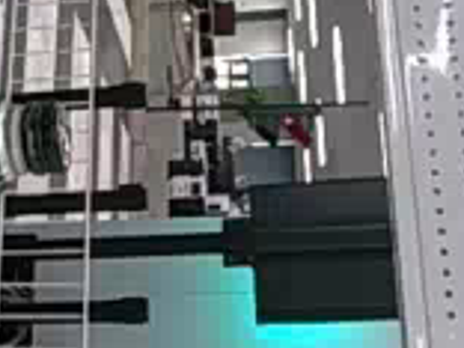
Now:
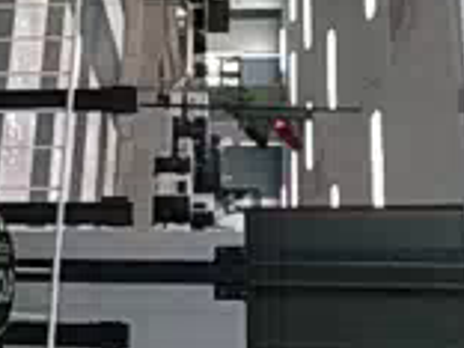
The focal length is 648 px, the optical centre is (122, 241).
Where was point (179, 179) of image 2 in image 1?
[193, 182]
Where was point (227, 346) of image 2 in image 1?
[238, 313]
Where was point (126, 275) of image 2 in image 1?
[143, 248]
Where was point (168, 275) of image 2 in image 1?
[180, 246]
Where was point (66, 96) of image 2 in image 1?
[82, 95]
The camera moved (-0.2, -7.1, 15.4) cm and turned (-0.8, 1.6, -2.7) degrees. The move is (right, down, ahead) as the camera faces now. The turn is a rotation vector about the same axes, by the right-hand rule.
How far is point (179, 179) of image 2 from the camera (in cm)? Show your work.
Same point in image 1: (193, 182)
Lens distortion: small
Corrected for the turn = (193, 182) rotated by (0.8, -1.6, 2.7) degrees = (178, 176)
Disparity in y = 176 − 179 = -3 px, too small to triangulate
Depth by eye ≈ 916.1 cm
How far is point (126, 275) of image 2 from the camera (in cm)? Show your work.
Same point in image 1: (143, 248)
Lens distortion: small
Corrected for the turn = (143, 248) rotated by (0.8, -1.6, 2.7) degrees = (125, 240)
Disparity in y = 240 − 275 = -35 px
Pixels from centre = 240 − 241 = -1 px
Depth = (focal length × move down − pixels from centre × move ahead) / disparity = (648 × (-7.1) − (-1) × 15.4) / (-35) = (-4600.8 − (-15.4)) / (-35) = -4585.4 / (-35) = 131.0 cm
